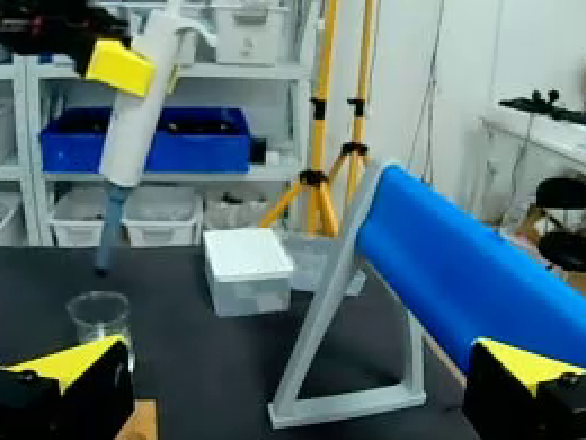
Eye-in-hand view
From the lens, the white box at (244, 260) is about 61.4 centimetres away.
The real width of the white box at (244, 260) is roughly 11.2 centimetres.
